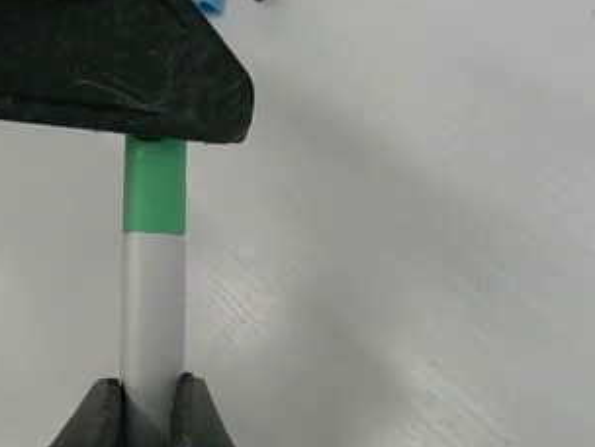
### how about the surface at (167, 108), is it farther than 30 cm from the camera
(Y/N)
N

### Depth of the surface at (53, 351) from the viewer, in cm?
Approx. 31.6 cm

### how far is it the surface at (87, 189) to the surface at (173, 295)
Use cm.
Approx. 21.7 cm

